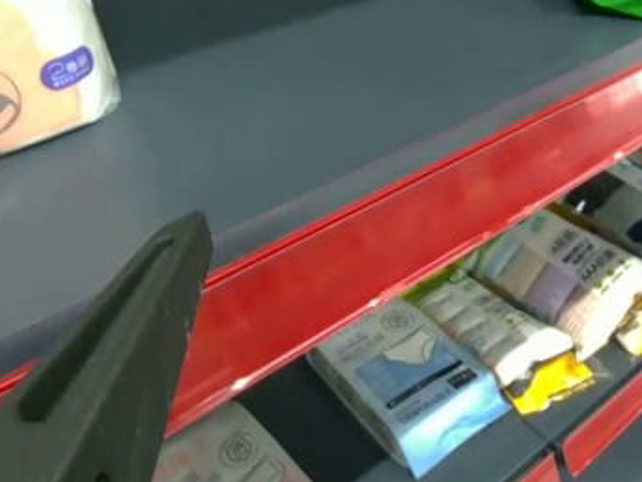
Measured in 3D, the distance from point (x=510, y=238) to point (x=396, y=150) is 522 millimeters.
Point (x=396, y=150) appears at a camera distance of 237 millimeters.
The camera depth at point (x=510, y=238) is 718 millimeters.
Point (x=64, y=137) lies at roughly 280 millimeters from the camera.
The segment joining point (x=64, y=137) and point (x=83, y=152) has a length of 17 millimeters.
Point (x=502, y=241) is farther from the camera than point (x=529, y=21) by 398 millimeters.
The camera sees point (x=83, y=152) at a depth of 269 millimeters.
